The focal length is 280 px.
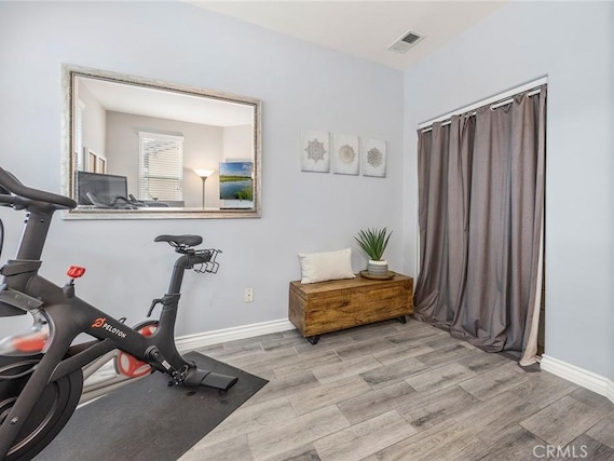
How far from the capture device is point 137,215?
210 cm

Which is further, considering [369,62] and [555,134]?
[369,62]

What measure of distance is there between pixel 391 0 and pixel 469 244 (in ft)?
6.79

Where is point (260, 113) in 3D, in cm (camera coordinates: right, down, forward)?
(-39, -100, 239)

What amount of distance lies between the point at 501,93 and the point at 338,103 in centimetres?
139

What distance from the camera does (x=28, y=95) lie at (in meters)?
1.87

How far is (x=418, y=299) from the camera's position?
286 centimetres

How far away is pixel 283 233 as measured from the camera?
8.34ft

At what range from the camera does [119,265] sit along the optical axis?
2082 mm

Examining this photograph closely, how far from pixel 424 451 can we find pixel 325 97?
274 cm

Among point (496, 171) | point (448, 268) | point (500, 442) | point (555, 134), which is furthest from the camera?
point (448, 268)

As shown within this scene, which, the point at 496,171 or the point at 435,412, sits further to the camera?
the point at 496,171

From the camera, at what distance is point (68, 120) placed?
1.92m

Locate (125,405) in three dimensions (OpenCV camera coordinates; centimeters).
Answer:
(-100, 97, 158)

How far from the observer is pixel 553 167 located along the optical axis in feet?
5.86

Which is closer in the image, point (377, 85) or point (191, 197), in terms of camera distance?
point (191, 197)

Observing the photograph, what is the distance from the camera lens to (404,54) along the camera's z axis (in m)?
2.74

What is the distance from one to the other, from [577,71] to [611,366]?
180 centimetres

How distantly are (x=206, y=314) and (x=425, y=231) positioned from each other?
7.34ft

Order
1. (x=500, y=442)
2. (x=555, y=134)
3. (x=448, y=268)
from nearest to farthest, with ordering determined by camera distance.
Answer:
(x=500, y=442), (x=555, y=134), (x=448, y=268)

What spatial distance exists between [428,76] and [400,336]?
101 inches

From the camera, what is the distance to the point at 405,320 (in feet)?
8.76

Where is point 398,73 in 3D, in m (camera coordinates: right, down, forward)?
(1.03, -1.74, 3.02)
